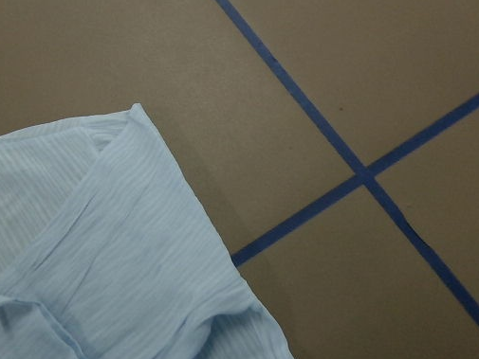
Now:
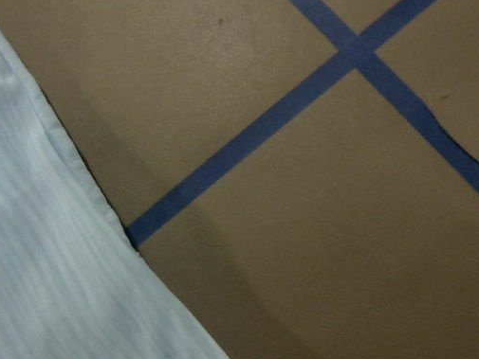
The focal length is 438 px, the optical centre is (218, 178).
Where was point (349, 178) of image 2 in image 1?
[357, 244]
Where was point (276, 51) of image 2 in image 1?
[320, 168]
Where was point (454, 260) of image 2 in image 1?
[411, 294]
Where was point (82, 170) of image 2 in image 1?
[206, 222]
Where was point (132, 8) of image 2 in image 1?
[236, 130]
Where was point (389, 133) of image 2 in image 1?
[379, 222]
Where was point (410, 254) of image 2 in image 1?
[387, 289]
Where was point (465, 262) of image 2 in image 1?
[416, 296]
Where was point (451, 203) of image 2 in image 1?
[410, 263]
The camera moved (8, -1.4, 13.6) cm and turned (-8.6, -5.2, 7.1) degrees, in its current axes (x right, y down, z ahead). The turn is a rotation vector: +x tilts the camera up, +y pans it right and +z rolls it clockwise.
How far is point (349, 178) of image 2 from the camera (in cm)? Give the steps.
In image 1: (357, 244)
Lens distortion: small
Without the rotation = (357, 244) rotated by (8.6, 5.2, -7.1) degrees = (404, 158)
Parallax in x = 404 - 349 = 55 px
Pixels from centre = 404 - 218 = 186 px
Depth = (focal length · move right - pixels from centre · move ahead) / parallax = (438 · 8 - 186 · 13.6) / 55 = (3504 - 2529.6) / 55 = 974.4 / 55 = 17.7 cm
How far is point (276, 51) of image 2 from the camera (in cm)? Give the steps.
In image 1: (320, 168)
Lens distortion: small
Without the rotation = (320, 168) rotated by (8.6, 5.2, -7.1) degrees = (359, 85)
Parallax in x = 359 - 276 = 83 px
Pixels from centre = 359 - 218 = 141 px
Depth = (focal length · move right - pixels from centre · move ahead) / parallax = (438 · 8 - 141 · 13.6) / 83 = (3504 - 1917.6) / 83 = 1586.4 / 83 = 19.1 cm
